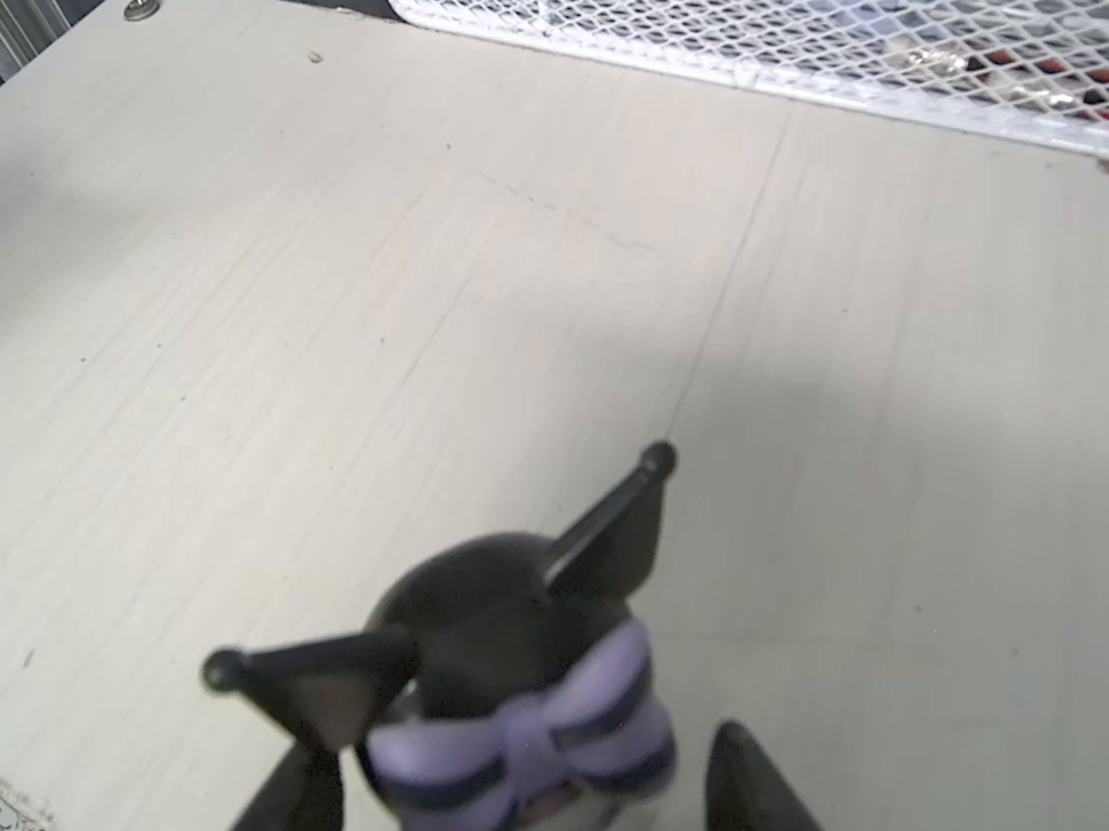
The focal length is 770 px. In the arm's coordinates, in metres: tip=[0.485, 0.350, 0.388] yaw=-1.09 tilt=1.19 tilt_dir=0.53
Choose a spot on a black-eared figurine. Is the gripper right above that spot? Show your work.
Black-eared figurine: pixel (487, 632)
Spot straight below the gripper: (516, 763)
Offset right in the image: about -0.001 m
Offset up in the image: about 0.007 m
Image right, in the arm's axes = (cos(yaw), sin(yaw)) = (cos(-1.09), sin(-1.09)) = (0.462, -0.887)
Image up, in the arm's axes = (-sin(yaw), cos(yaw)) = (0.887, 0.462)
Move = offset right * image right + offset up * image up = -0.001 * (0.462, -0.887) + 0.007 * (0.887, 0.462) = (0.006, 0.004) m
Target = tip + move = (0.485, 0.350) + (0.006, 0.004) = (0.491, 0.354) m
Distance to move = sqrt(0.006^2 + 0.004^2) = 0.007 m
Lined up (within 0.02 m)? 0.007 < 0.02, so yes
